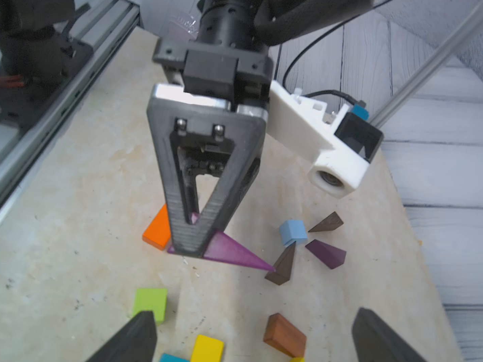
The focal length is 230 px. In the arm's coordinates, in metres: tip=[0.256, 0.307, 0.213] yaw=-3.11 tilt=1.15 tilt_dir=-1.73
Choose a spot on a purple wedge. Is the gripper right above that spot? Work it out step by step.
Purple wedge: at (235, 250)
Where the gripper would land: (181, 348)
Gap right in the image ≈ -0.004 m
Gap up in the image ≈ 0.035 m
Image right, in the arm's axes = (cos(yaw), sin(yaw)) = (cos(-3.11), sin(-3.11)) = (-1.000, -0.032)
Image up, in the arm's axes = (-sin(yaw), cos(yaw)) = (0.032, -1.000)
Move = gap right × image right + gap up × image up = -0.004 × (-1.000, -0.032) + 0.035 × (0.032, -1.000) = (0.005, -0.035) m
Target = tip + move = (0.256, 0.307) + (0.005, -0.035) = (0.261, 0.272) m
Length of the move = √(0.005² + (-0.035)²) = 0.035 m
Lined up (within 0.02 m)? 0.035 ≥ 0.02, so no
